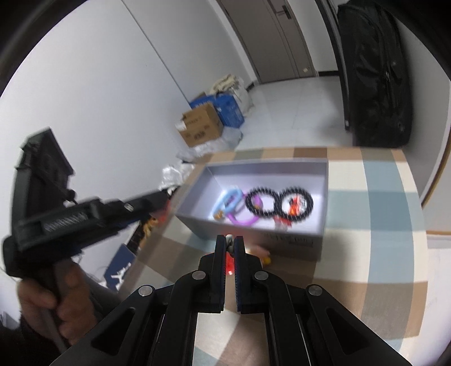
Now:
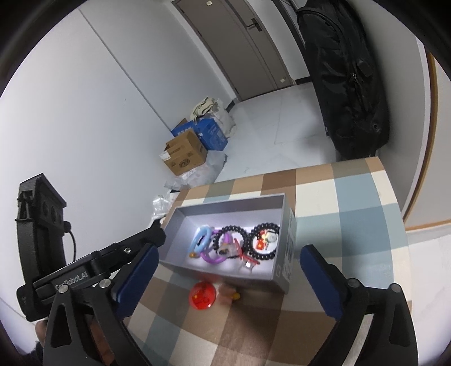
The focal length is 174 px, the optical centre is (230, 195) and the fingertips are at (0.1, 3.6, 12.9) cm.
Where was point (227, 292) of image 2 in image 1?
[260, 254]
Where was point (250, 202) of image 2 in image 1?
[284, 166]
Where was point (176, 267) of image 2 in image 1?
[202, 223]
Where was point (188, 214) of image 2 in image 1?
[217, 173]
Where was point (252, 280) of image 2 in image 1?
[294, 237]
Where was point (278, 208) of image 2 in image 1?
[311, 175]
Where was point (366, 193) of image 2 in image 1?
[391, 179]
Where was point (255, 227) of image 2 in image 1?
[287, 191]
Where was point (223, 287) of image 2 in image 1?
[254, 249]
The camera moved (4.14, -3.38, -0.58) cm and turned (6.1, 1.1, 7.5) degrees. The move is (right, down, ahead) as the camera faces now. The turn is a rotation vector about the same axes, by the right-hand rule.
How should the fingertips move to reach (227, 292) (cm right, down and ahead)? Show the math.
Match in image 1: (260, 254)
Lens distortion: noticeable, but triangulation still works here
Corrected for the turn = (260, 254) rotated by (-6.1, -1.1, -7.5) degrees = (267, 271)
Shift in x = 267 - 227 = 40 px
Pixels from centre = 267 - 230 = 37 px
Depth = (focal length * move right - pixels from centre * move ahead) / shift = (174 * 4.14 - 37 * (-0.58)) / 40 = (720.36 - (-21.46)) / 40 = 741.82 / 40 = 18.5 cm
Right of the camera ≈ -0.3 cm
Down from the camera ≈ 11.5 cm
Offset = (right, down, depth) - fingertips = (-0.3, 11.5, 18.5) - (0.1, 3.6, 12.9) = (-0.4, 7.9, 5.6) cm
Between the fingers? no
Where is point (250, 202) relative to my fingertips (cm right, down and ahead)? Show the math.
Match in image 1: (284, 166)
Lens distortion: too large to triangulate
Depth ≈ 21.5 cm
Right of the camera = (x - centre x) * depth / focal length = (250 - 230) * 21.5 / 174 = 2.5 cm
Down from the camera = (y - centre y) * depth / focal length = (202 - 195) * 21.5 / 174 = 0.9 cm
Offset = (right, down, depth) - fingertips = (2.5, 0.9, 21.5) - (0.1, 3.6, 12.9) = (2.4, -2.7, 8.6) cm
Between the fingers? no
